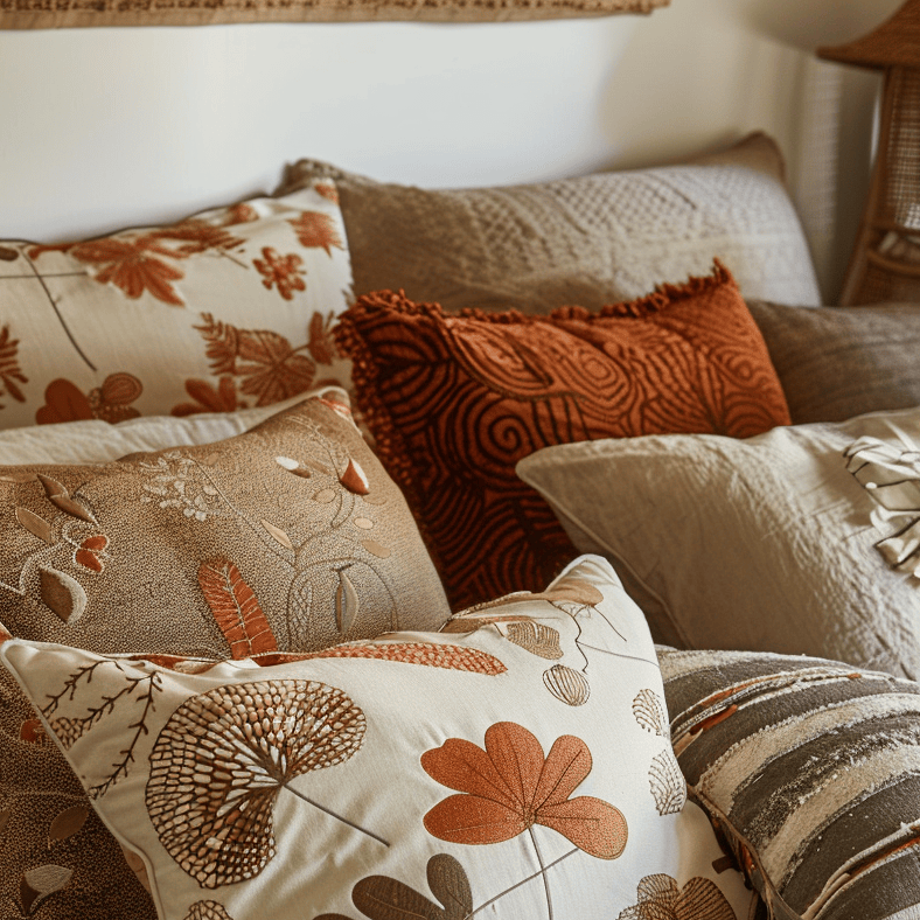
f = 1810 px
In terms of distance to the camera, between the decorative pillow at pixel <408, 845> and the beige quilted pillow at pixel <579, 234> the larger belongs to the beige quilted pillow.
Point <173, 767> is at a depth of 115 cm.
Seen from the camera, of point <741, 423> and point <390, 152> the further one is point <390, 152>.
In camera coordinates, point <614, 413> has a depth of 163 cm.
